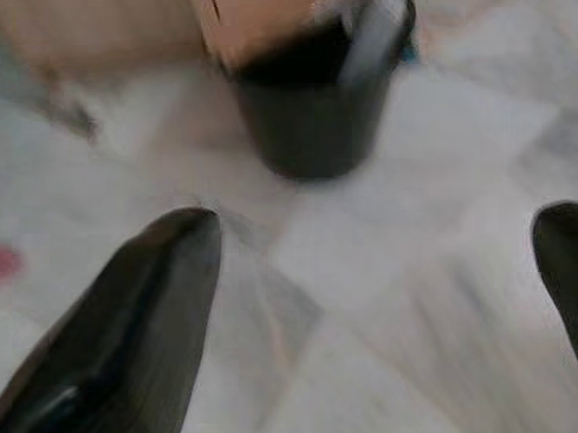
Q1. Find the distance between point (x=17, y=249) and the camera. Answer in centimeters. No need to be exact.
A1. About 90 centimeters.

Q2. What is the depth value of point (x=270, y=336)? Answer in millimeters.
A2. About 755 millimeters.

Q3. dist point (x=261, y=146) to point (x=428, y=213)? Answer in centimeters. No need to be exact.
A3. About 31 centimeters.

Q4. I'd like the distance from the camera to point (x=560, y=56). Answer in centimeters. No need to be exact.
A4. About 85 centimeters.

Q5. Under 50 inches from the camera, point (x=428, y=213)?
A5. Yes.

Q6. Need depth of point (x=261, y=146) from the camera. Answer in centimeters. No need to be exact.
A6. About 83 centimeters.

